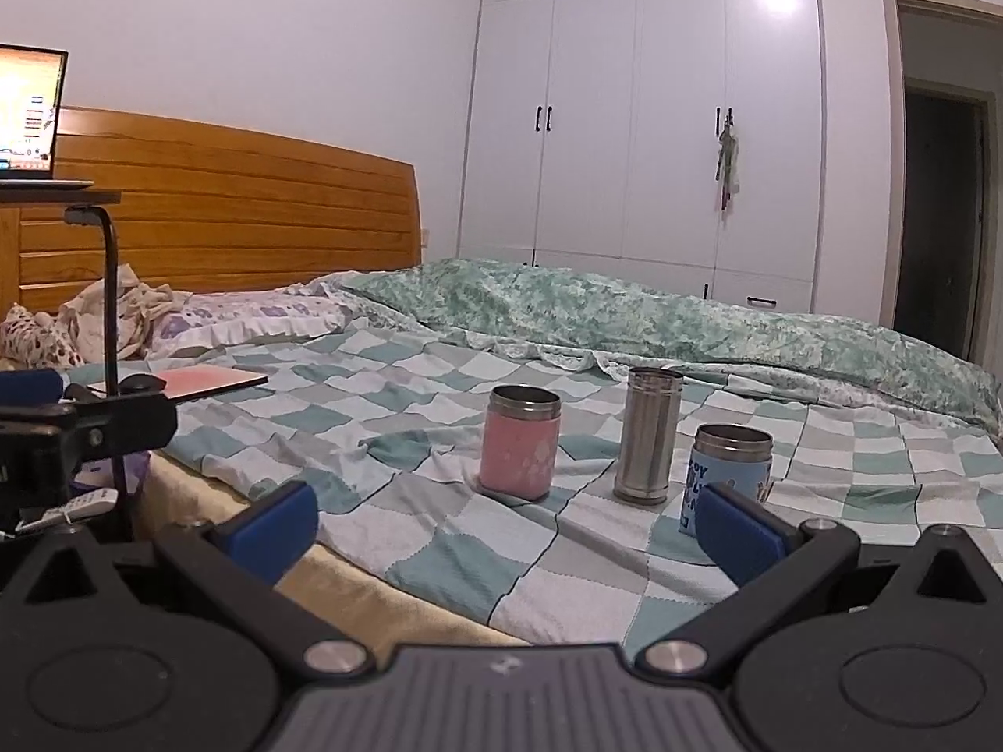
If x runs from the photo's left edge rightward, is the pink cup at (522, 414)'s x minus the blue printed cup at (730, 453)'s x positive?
No
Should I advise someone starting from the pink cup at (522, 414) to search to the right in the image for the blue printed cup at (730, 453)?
Yes
